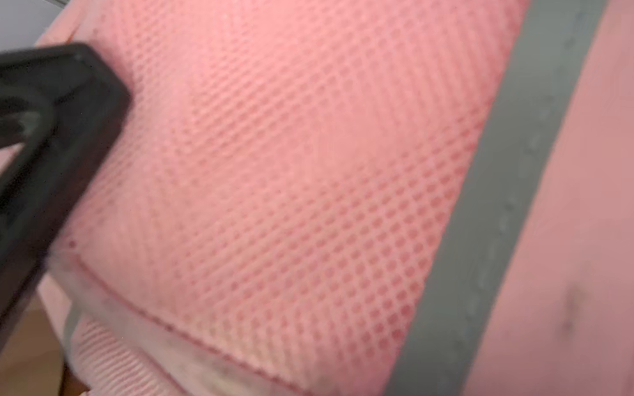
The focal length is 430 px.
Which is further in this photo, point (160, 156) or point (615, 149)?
point (160, 156)

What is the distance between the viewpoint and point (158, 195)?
88 mm

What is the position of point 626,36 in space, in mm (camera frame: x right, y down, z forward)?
(44, -21, 59)

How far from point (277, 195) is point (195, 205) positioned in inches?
0.70

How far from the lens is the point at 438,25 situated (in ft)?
0.228

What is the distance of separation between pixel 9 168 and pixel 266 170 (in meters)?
0.054

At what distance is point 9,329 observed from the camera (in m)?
0.092

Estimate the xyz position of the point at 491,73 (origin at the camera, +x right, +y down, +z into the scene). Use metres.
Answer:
(0.027, -0.018, 0.066)

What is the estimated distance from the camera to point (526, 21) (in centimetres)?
6.4

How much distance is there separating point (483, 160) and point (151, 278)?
66mm

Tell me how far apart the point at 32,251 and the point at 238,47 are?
0.190ft

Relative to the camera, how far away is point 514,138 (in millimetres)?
64

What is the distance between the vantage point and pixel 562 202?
6.2 centimetres

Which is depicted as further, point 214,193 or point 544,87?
point 214,193

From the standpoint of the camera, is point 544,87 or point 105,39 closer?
point 544,87

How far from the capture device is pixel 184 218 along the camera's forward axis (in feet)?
0.284

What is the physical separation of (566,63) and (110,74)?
0.088 meters

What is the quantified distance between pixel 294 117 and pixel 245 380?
46 millimetres

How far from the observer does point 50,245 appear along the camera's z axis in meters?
0.093

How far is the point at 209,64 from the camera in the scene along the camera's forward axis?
0.086 m

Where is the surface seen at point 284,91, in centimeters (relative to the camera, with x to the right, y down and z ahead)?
(-0.6, -1.9, 7.9)
